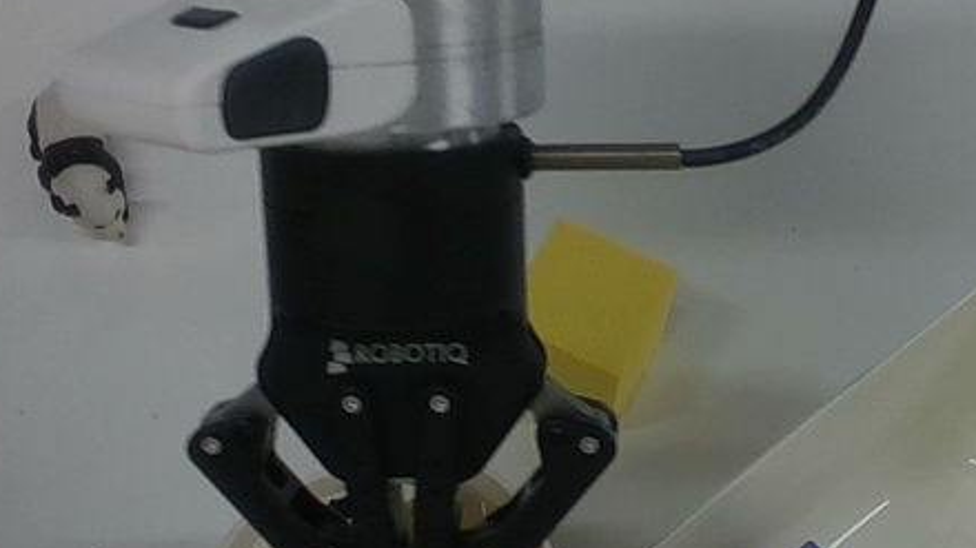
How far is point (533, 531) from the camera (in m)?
0.574
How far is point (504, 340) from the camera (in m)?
0.560
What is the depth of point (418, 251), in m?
0.528
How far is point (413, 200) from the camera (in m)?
0.525
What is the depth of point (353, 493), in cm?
56.9
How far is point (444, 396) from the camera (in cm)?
55.6
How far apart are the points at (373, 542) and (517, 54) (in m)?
0.150
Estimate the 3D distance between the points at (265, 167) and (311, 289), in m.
0.037
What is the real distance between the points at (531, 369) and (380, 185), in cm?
7.4
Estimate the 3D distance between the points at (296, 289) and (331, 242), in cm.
2.0
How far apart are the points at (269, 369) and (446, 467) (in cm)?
5.8
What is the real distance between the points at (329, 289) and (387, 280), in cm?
1.7
